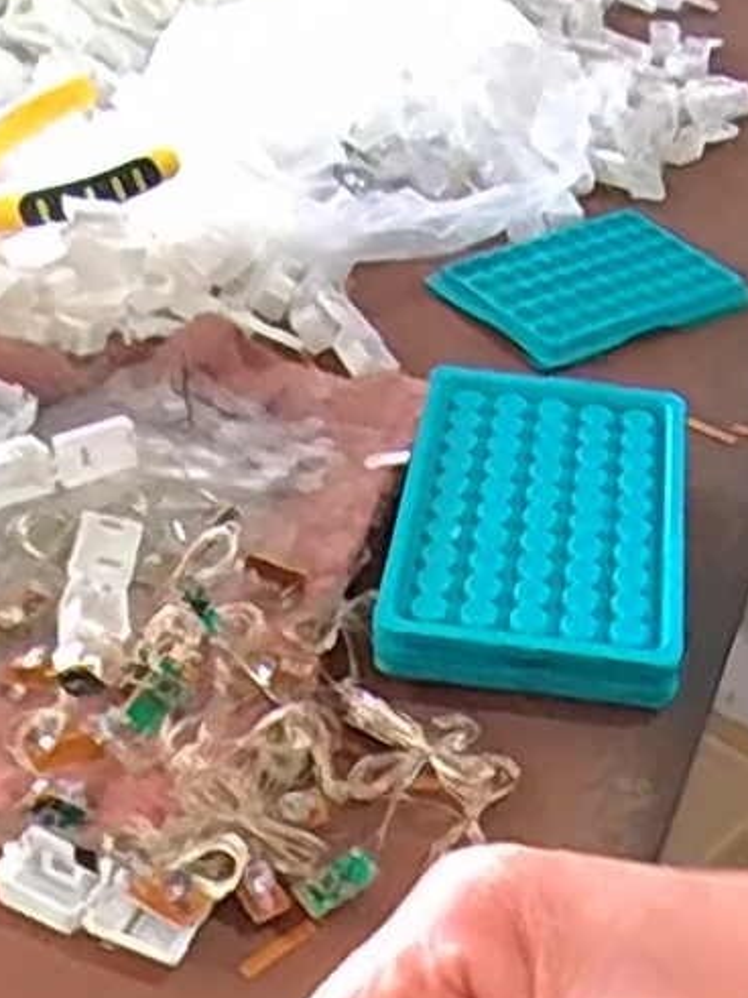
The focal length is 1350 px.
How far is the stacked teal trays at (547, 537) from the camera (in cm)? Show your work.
Opposite edges: (528, 374), (528, 696)
Real size ≈ 11.1 cm
Apparent size = 696 - 374 = 322 px
Distance from the camera = focal length * real size / apparent size = 1350 * 11.1 / 322 = 46.5 cm
